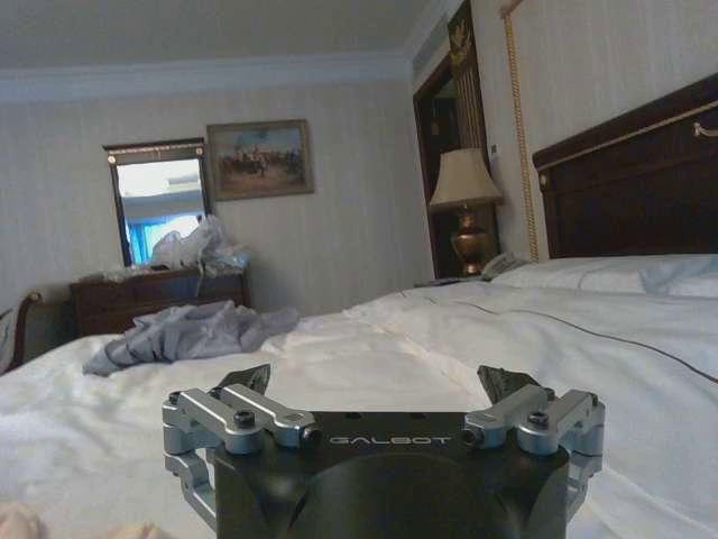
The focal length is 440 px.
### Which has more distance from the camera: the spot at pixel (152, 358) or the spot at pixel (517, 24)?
spot at pixel (517, 24)

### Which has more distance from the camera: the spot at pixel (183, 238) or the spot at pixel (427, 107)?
spot at pixel (427, 107)

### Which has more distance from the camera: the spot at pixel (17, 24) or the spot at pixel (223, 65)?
spot at pixel (223, 65)

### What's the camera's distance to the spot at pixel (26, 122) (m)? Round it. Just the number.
3.3

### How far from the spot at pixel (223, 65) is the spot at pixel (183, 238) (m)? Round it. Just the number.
1.5

